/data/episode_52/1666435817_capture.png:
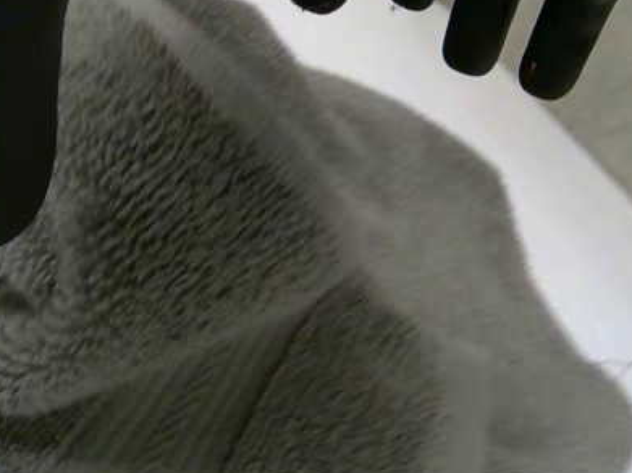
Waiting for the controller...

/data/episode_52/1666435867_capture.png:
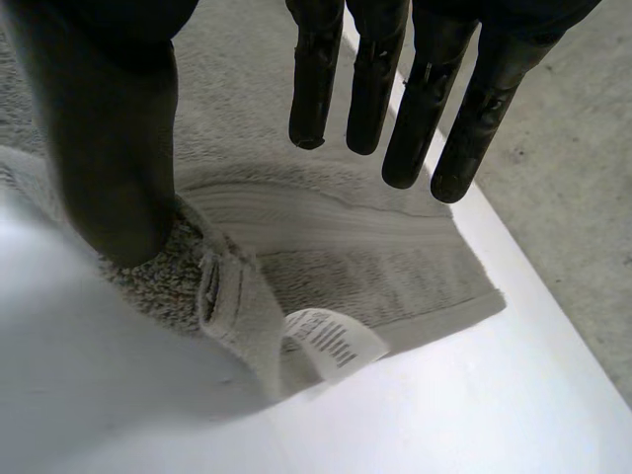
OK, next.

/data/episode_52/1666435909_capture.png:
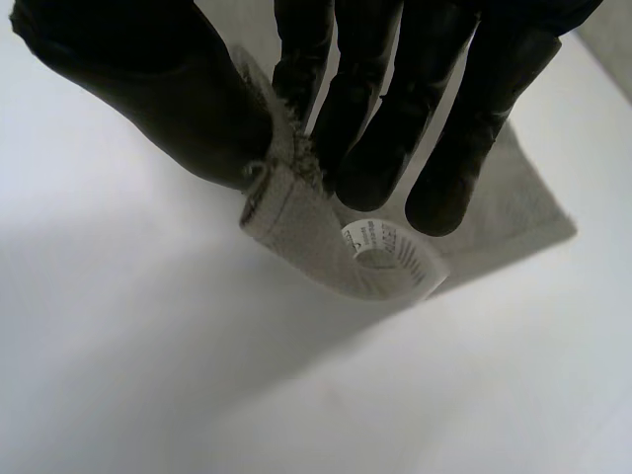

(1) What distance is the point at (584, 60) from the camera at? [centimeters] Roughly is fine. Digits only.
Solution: 58
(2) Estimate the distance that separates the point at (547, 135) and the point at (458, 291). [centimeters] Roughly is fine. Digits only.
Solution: 26
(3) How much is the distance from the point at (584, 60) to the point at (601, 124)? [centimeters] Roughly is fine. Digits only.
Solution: 14
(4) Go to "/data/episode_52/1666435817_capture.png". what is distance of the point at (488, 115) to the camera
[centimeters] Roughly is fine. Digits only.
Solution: 64
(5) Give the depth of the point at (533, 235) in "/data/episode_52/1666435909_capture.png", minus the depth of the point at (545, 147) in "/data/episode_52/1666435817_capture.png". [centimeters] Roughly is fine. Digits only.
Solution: -28
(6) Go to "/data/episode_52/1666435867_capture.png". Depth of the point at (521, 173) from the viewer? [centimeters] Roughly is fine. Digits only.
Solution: 58
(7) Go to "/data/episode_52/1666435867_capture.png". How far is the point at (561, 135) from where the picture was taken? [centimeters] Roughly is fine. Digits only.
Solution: 54
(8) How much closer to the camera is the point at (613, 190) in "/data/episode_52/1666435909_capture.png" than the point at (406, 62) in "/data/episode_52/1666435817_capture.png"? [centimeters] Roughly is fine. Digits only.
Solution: 19
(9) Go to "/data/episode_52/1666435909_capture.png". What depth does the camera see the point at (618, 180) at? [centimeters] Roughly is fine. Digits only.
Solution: 47
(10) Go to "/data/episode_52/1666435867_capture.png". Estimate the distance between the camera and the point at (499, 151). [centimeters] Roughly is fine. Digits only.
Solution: 59
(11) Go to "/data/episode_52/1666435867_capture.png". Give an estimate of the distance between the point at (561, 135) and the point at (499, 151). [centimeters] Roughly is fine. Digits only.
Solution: 8
